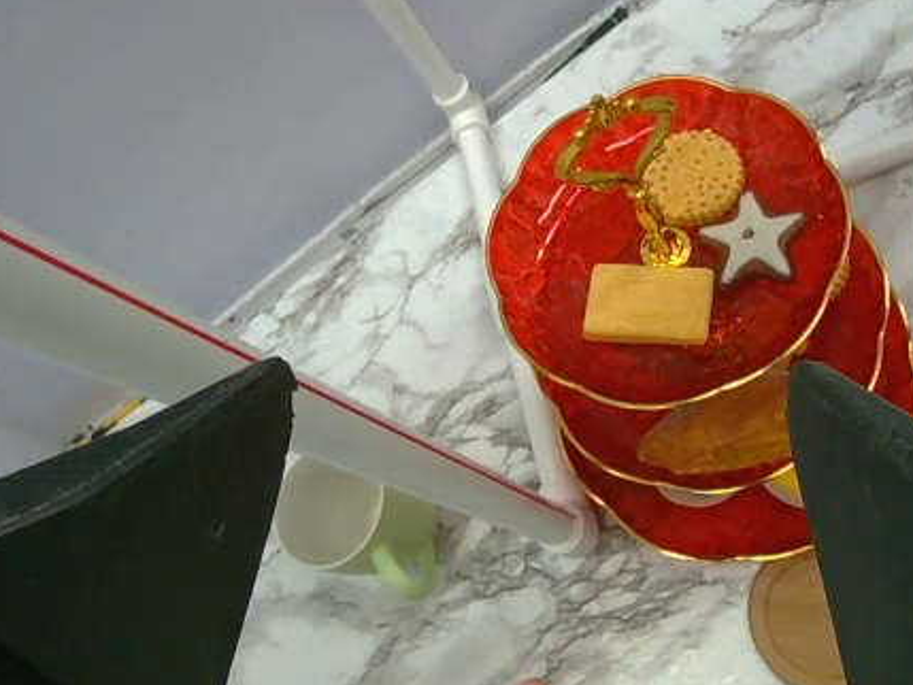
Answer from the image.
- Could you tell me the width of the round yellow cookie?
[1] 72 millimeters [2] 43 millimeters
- 2
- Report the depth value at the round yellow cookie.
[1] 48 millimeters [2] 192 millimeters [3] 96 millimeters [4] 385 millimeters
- 4
